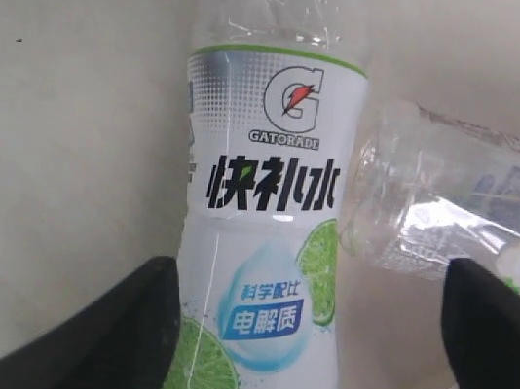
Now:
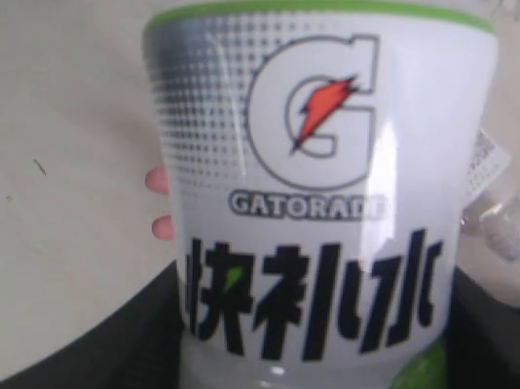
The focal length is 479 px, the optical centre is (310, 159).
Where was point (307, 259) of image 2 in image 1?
moved
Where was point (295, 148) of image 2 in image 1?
moved
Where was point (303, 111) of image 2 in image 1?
moved
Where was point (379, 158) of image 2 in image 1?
moved
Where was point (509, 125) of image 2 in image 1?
out of view
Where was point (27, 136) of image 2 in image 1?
out of view
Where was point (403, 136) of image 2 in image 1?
moved
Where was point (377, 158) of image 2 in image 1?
moved
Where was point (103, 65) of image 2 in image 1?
[72, 215]
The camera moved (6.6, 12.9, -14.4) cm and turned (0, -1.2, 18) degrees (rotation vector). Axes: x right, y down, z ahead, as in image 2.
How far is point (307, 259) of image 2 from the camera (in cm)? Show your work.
Match in image 1: it moved, so can't triangulate
Depth ≈ 7.1 cm
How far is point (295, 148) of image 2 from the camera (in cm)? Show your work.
Match in image 1: it moved, so can't triangulate
Depth ≈ 6.8 cm
